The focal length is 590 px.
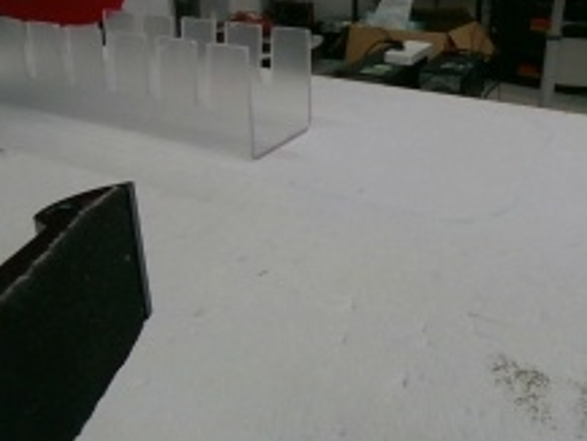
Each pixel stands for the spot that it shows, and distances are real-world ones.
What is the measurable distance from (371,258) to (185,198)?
10.8 cm

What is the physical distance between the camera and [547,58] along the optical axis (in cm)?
171.5

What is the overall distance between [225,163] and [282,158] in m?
0.033

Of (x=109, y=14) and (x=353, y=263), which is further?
(x=109, y=14)

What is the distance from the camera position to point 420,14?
2795 millimetres

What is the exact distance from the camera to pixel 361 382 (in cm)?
18.8

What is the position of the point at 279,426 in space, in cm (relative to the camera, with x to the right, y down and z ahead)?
(-0.3, 5.9, 17.5)

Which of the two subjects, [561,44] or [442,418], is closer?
[442,418]

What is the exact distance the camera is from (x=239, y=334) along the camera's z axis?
8.37 inches

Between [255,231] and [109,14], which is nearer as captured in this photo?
[255,231]

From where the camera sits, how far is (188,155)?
359 millimetres

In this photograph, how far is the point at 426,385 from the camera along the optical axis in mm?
185

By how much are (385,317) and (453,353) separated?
0.096ft

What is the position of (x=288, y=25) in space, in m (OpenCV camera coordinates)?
(-0.025, -1.096, 3.267)

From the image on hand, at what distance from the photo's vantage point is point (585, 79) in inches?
68.09

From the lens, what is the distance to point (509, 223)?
272mm

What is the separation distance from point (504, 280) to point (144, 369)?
0.138 metres
